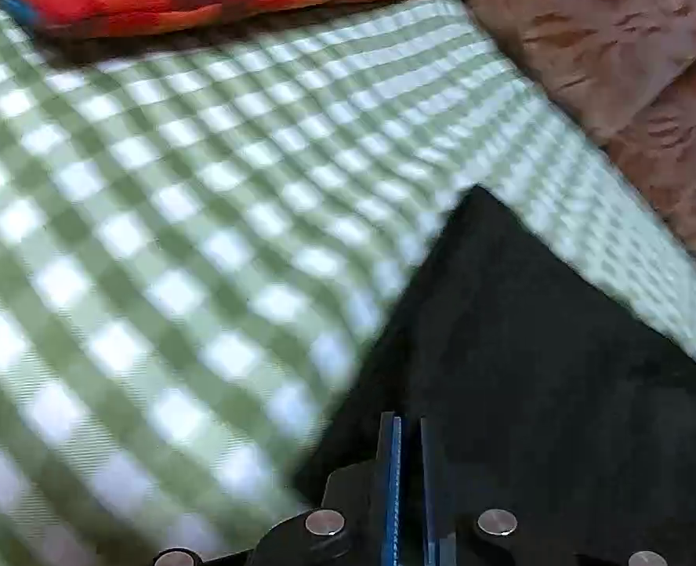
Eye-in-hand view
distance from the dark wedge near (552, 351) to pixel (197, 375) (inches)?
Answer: ~6.6 in
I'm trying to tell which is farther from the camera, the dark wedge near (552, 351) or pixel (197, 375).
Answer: It's the dark wedge near (552, 351).
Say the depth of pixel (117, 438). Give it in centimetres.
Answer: 11.6 cm from the camera.
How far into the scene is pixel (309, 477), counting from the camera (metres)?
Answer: Close to 0.139 m.
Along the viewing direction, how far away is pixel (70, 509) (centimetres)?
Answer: I'd estimate 10.1 cm.
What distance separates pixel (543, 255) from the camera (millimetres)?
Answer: Approximately 266 mm.
